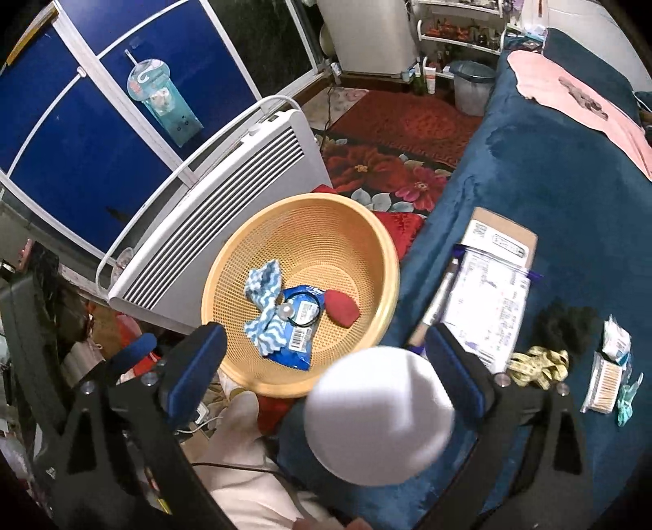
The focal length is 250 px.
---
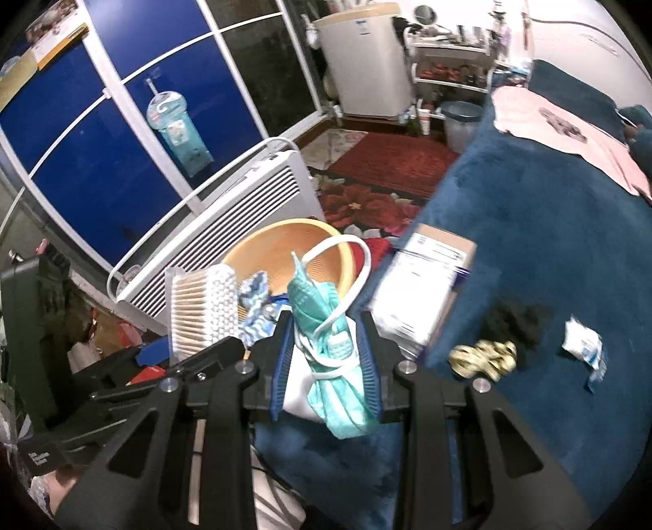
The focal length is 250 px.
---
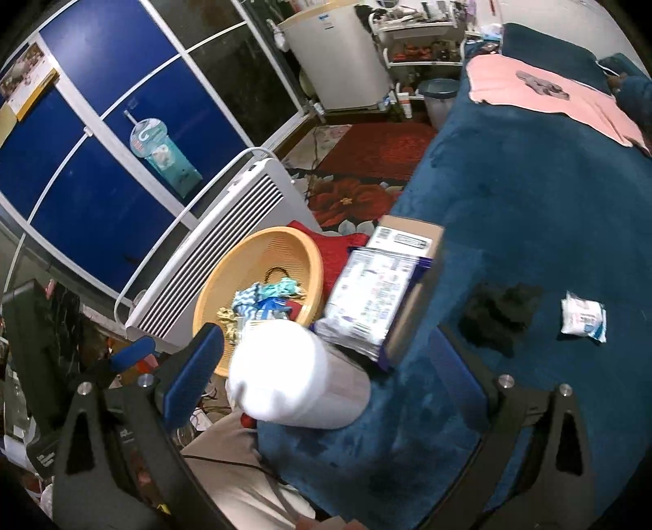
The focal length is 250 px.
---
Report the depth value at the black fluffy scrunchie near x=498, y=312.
Close to 221 millimeters.
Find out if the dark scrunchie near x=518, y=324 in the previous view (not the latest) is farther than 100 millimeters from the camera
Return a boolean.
true
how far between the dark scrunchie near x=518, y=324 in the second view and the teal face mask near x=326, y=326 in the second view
The distance is about 265 millimeters.
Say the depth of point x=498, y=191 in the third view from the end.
319 millimeters from the camera.
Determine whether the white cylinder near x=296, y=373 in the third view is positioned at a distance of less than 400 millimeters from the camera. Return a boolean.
true
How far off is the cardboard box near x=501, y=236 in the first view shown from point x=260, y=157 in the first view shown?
Best guess: 544 millimeters.
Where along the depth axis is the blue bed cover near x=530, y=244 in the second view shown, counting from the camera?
I'd say 331 millimeters.
